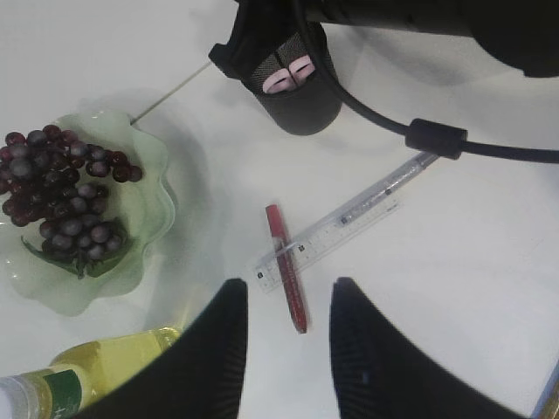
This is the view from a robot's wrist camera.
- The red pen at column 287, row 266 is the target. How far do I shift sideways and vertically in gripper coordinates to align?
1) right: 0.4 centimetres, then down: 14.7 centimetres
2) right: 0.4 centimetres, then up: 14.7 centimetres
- 1)
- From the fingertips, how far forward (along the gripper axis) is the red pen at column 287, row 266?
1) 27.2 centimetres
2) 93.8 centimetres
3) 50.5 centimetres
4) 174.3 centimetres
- 1)
